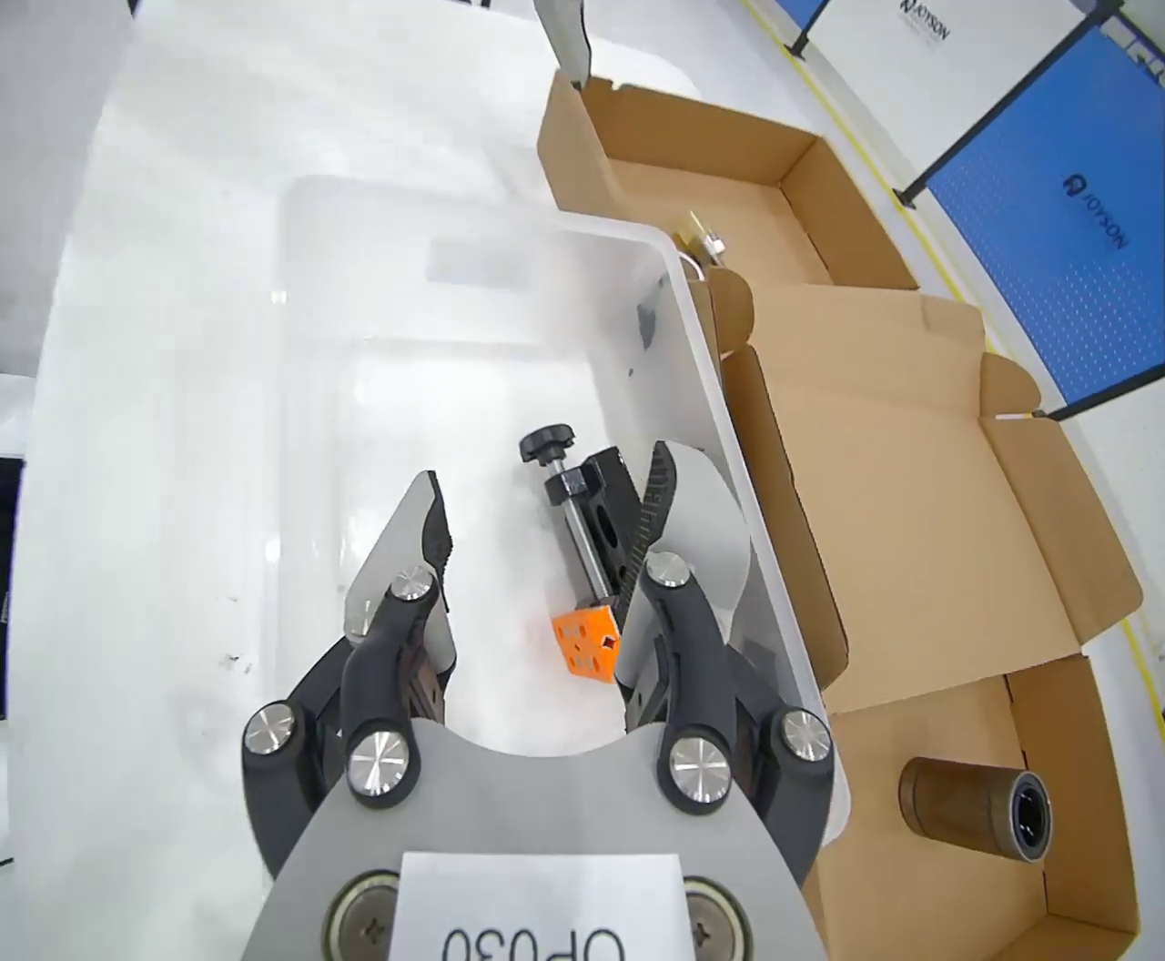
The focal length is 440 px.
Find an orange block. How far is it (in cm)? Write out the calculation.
Location: (587, 643)
Endpoints: (578, 609), (603, 682)
Size in the image = sqrt((603 - 578)^2 + (682 - 609)^2) = 77 px
Physical size ≈ 3.7 cm
Depth = focal length * physical size / size in the image = 440 * 3.7 / 77 = 21.1 cm
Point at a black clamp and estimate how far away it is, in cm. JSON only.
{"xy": [605, 510], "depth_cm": 23.6}
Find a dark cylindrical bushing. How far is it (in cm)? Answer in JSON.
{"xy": [975, 804], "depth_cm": 23.5}
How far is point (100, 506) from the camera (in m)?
0.201
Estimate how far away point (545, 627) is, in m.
0.243
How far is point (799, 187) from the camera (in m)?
0.482
